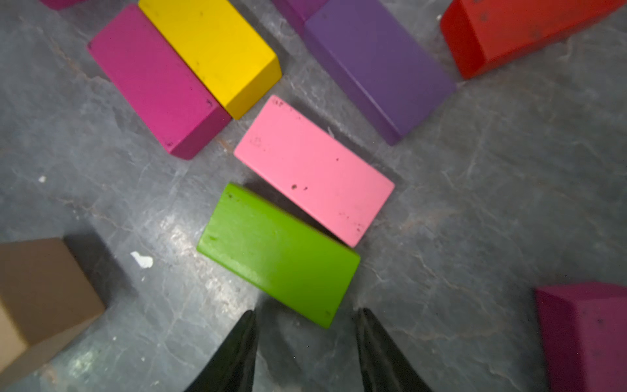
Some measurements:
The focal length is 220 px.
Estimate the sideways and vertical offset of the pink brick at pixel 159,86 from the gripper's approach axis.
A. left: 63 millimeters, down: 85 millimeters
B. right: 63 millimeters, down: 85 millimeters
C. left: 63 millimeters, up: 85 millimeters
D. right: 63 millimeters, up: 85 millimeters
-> C
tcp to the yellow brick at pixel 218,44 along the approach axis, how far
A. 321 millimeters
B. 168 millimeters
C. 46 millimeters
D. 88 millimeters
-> C
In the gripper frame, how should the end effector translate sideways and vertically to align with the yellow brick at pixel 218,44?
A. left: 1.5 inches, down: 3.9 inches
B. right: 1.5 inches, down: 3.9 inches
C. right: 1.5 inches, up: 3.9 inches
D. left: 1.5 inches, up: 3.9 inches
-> D
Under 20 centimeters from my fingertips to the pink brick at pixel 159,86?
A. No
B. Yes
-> B
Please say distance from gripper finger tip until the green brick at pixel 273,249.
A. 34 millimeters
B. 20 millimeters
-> A
